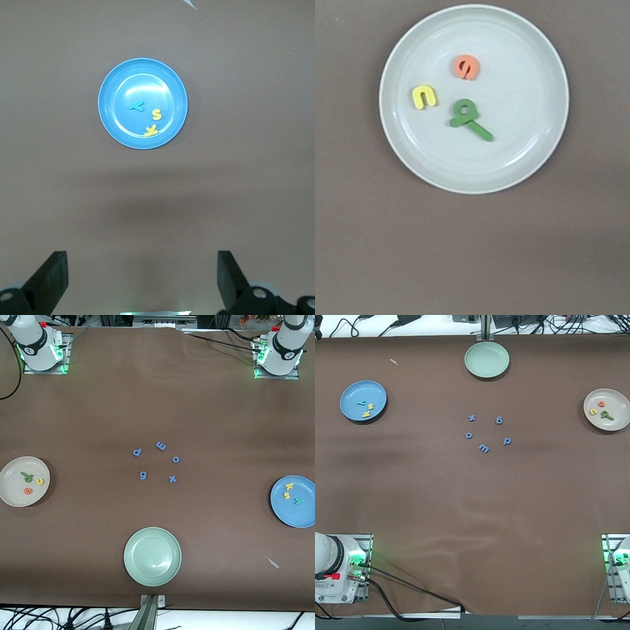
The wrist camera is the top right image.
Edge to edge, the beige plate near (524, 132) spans 19.8 cm.
